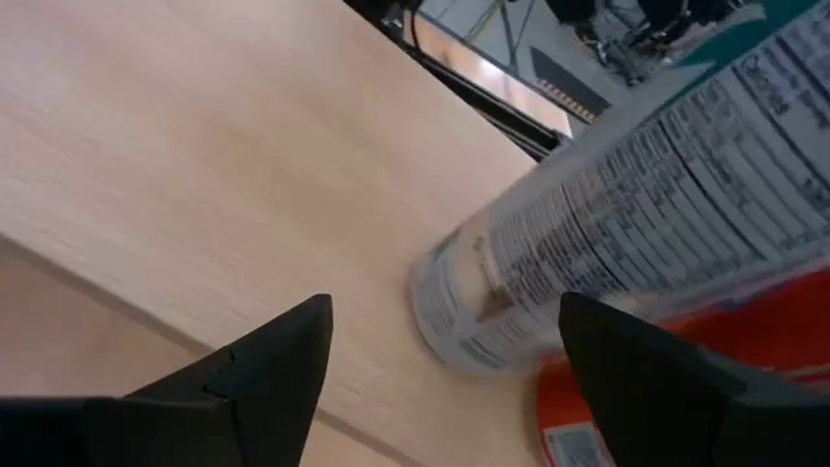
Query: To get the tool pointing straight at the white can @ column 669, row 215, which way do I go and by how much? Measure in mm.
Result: To face the white can head-on, the hand should translate 48mm to the right and 26mm up.
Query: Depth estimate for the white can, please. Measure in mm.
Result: Along the camera's viewing axis, the white can is 96mm out.
